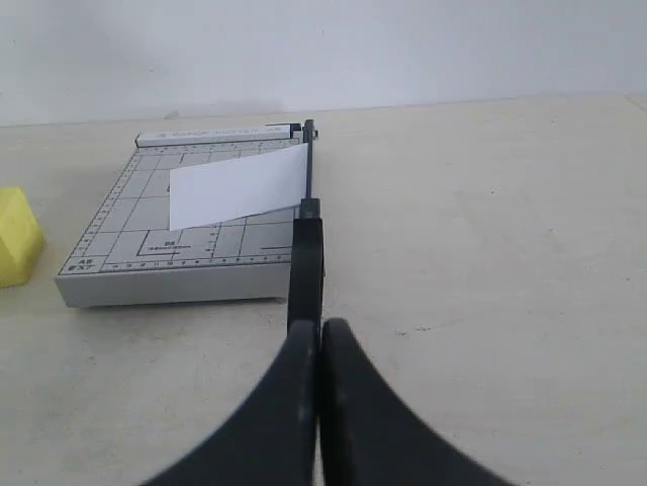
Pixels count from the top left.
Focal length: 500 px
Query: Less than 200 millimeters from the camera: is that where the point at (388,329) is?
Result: No.
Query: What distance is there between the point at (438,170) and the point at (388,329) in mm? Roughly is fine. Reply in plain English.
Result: ~225 millimeters
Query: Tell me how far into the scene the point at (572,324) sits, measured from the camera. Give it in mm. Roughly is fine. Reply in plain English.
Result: It's 343 millimeters away.
